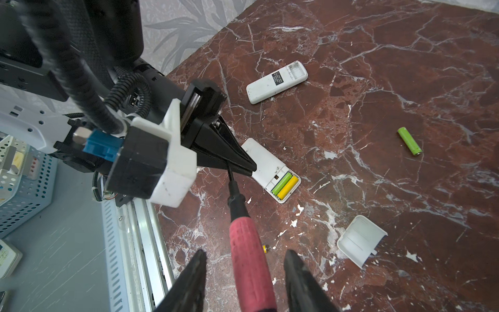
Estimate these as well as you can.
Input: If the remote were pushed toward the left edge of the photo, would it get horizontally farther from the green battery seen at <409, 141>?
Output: yes
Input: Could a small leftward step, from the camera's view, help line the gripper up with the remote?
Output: no
